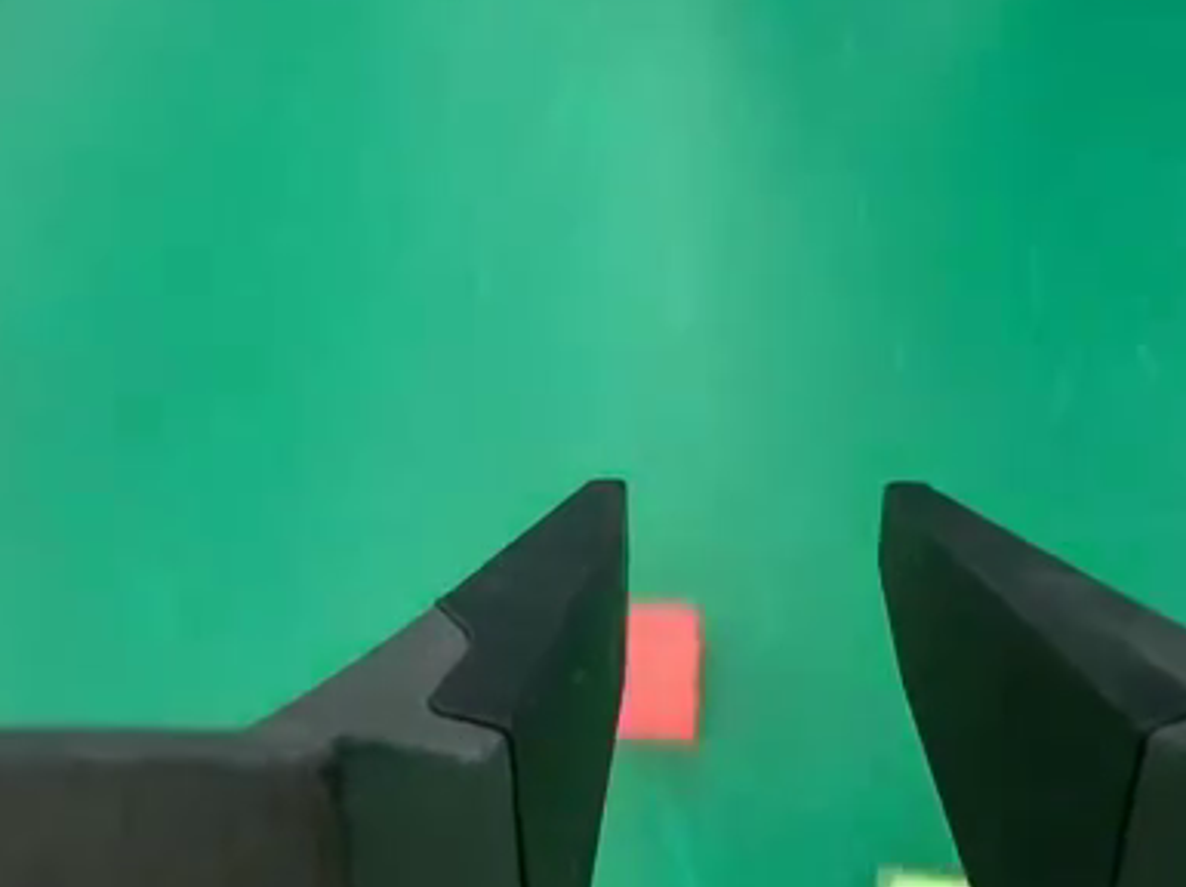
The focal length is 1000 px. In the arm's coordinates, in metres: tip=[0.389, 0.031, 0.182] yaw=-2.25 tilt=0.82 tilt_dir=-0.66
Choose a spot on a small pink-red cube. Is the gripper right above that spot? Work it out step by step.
Small pink-red cube: pixel (657, 676)
Going straight down, the gripper lands at: (722, 742)
Error right in the image ≈ -0.016 m
Error up in the image ≈ 0.012 m
Image right, in the arm's axes = (cos(yaw), sin(yaw)) = (cos(-2.25), sin(-2.25)) = (-0.628, -0.778)
Image up, in the arm's axes = (-sin(yaw), cos(yaw)) = (0.778, -0.628)
Move = error right · image right + error up · image up = -0.016 · (-0.628, -0.778) + 0.012 · (0.778, -0.628) = (0.019, 0.005) m
Goal = tip + move = (0.389, 0.031) + (0.019, 0.005) = (0.408, 0.036) m
Distance to move = √(0.019² + 0.005²) = 0.01965 m
Lined up (within 0.02 m)? 0.01965 < 0.02, so yes
